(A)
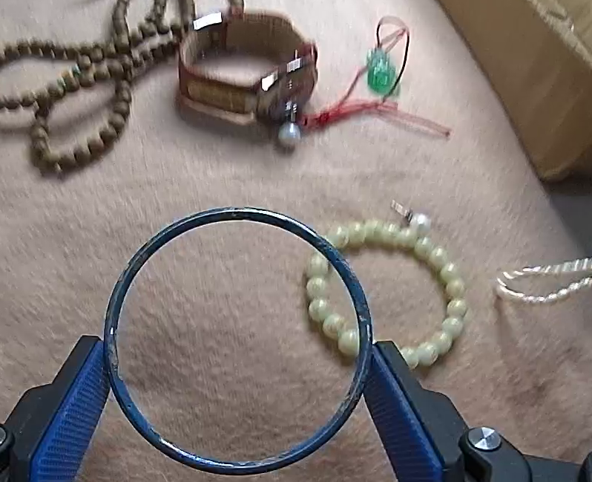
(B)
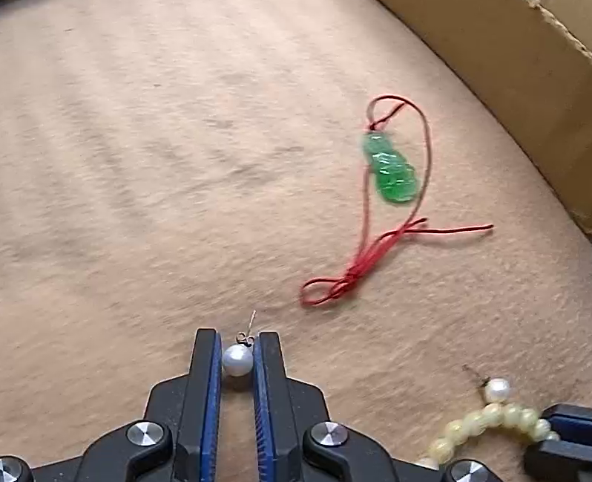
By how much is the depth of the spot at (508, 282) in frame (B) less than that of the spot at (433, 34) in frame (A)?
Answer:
9 cm.
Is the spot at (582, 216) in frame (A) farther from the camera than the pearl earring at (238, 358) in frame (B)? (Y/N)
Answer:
Y.
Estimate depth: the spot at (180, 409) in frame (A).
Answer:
Approximately 13 cm.
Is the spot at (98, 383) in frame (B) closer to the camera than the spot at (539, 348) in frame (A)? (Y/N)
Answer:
Y.
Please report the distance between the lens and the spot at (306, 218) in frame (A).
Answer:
Approximately 17 cm.
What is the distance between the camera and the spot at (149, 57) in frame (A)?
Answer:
Approximately 18 cm.
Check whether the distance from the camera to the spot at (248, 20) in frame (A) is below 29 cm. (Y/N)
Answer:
Y.
